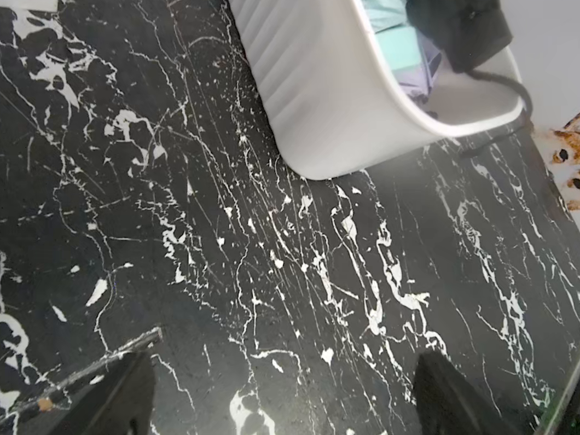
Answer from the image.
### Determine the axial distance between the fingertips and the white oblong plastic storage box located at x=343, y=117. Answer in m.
0.158 m

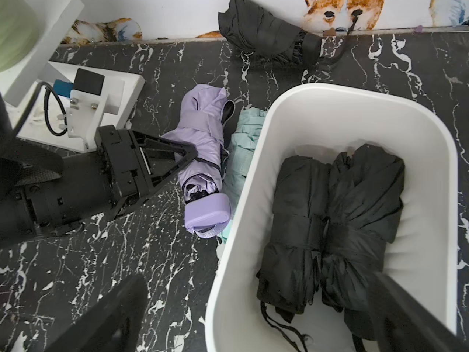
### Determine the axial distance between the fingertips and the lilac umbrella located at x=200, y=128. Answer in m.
0.236 m

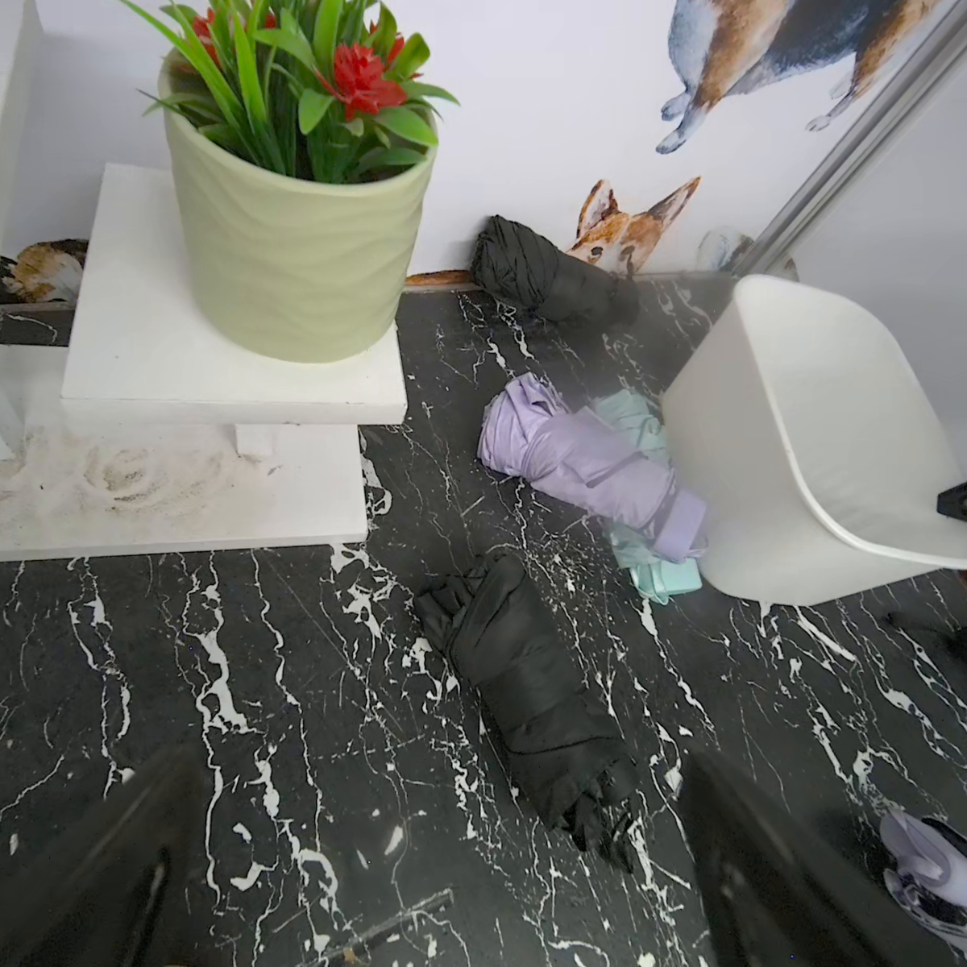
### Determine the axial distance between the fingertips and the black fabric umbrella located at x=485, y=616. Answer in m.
0.201 m

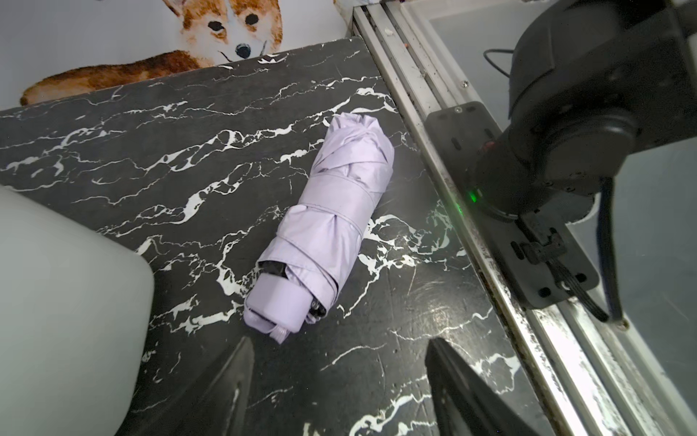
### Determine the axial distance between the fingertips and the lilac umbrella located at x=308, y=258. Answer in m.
0.063 m

